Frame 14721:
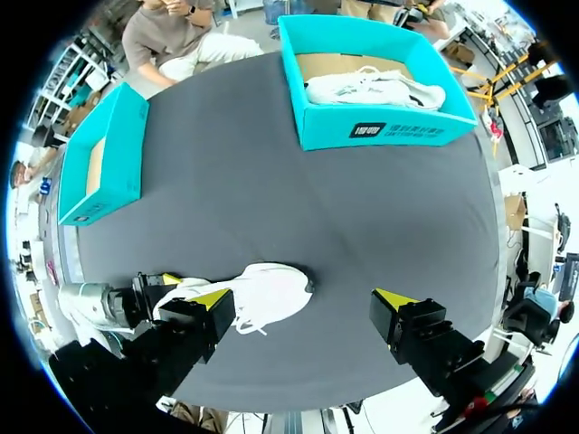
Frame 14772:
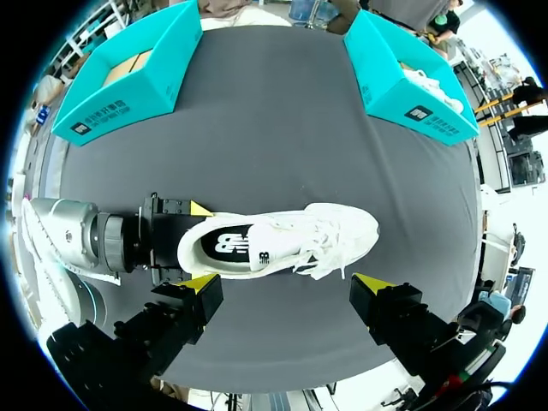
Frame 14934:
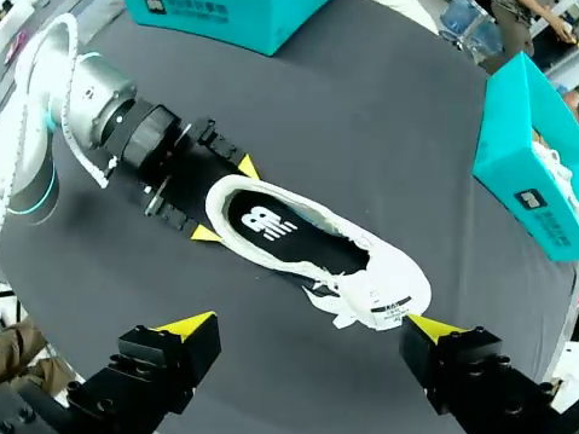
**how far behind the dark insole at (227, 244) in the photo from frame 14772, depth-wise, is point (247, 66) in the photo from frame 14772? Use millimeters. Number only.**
47

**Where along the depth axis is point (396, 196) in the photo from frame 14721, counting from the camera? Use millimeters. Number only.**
355

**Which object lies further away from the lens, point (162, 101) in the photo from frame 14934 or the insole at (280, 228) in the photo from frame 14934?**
point (162, 101) in the photo from frame 14934

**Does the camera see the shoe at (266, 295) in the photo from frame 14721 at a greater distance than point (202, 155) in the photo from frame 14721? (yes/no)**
No.

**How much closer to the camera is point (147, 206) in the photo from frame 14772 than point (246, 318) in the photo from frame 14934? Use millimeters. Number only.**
122

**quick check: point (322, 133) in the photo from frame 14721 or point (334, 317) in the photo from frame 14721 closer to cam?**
point (322, 133) in the photo from frame 14721

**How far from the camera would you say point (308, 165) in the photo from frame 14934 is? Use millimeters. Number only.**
343

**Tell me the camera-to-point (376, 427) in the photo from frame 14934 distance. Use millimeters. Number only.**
297

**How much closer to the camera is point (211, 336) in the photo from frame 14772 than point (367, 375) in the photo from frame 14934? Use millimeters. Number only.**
50

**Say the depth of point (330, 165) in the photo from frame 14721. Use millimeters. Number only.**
349

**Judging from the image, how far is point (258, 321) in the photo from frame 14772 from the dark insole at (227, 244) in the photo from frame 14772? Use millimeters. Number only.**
159

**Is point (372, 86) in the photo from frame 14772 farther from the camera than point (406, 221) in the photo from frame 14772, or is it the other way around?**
point (406, 221) in the photo from frame 14772

